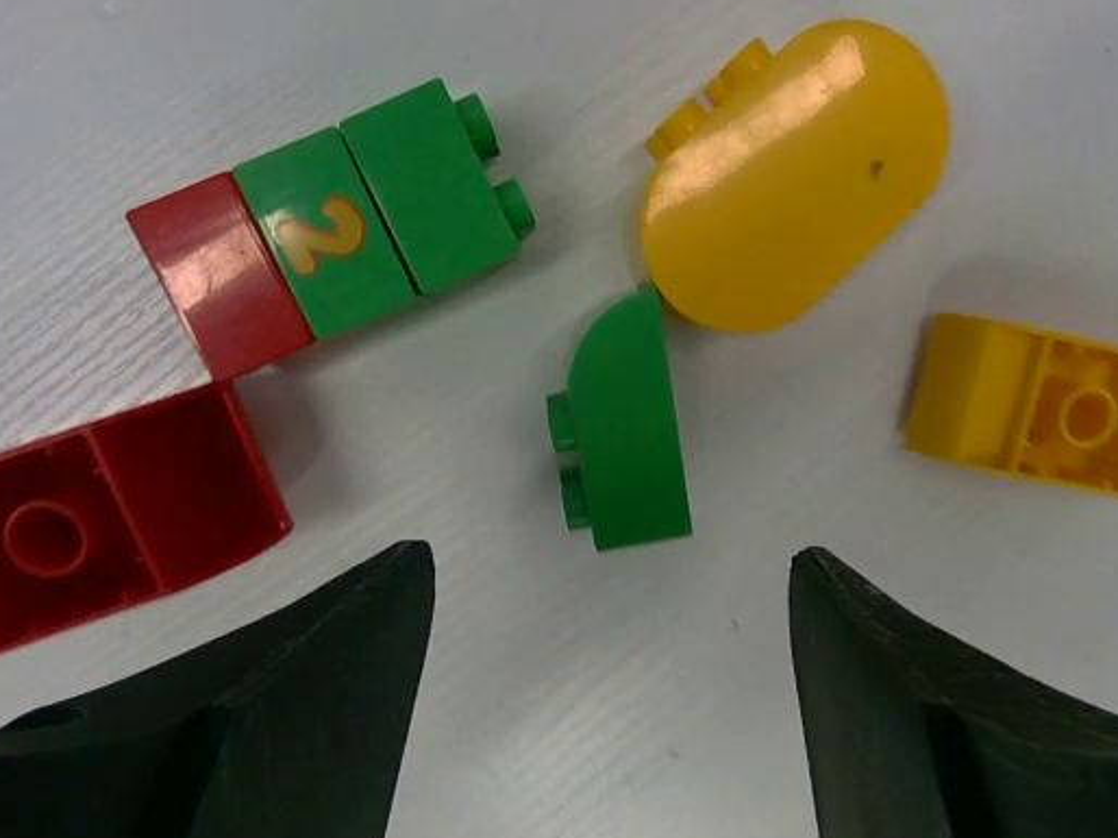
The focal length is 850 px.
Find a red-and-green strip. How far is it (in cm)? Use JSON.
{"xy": [364, 225], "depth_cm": 14.2}
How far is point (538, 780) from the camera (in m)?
0.20
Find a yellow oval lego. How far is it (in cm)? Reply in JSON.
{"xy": [801, 149], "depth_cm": 14.9}
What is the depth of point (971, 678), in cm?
8.7
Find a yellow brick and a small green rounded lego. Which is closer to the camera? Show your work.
Yellow brick: at (1056, 401), depth ≈ 17.9 cm
Small green rounded lego: at (625, 421), depth ≈ 15.5 cm
Depths: 15.5 < 17.9
Answer: small green rounded lego
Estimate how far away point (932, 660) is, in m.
0.09
